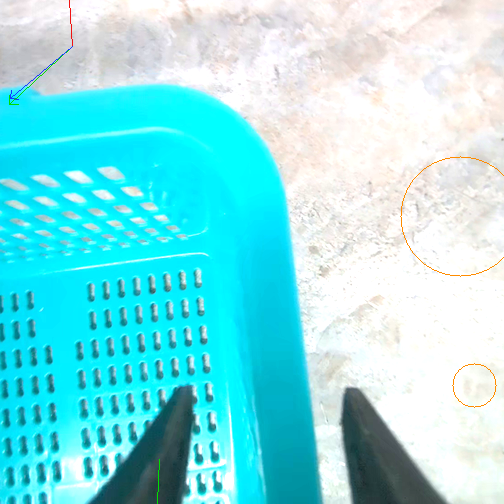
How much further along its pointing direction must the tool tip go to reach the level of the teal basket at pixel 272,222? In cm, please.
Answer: 1.8 cm
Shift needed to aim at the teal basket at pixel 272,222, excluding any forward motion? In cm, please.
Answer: left: 0.2 cm; up: 5.0 cm
